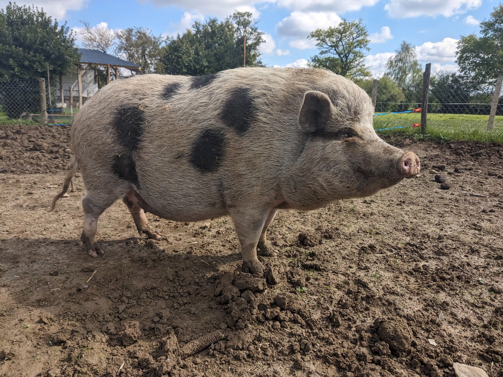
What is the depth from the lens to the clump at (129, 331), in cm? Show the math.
Edge pixels: (129, 320), (129, 345)
Physical size across the view ≈ 5.4 cm
Apparent size = 345 - 320 = 25 px
Focal length ≈ 390 px
Distance from the camera = focal length × physical size / apparent size = 390 × 5.4 / 25 = 84.2 cm
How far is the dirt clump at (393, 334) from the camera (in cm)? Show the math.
Edge pixels: (377, 333), (412, 333)
Physical size across the view ≈ 7.6 cm
Apparent size = 412 - 377 = 35 px
Distance from the camera = focal length × physical size / apparent size = 390 × 7.6 / 35 = 84.7 cm
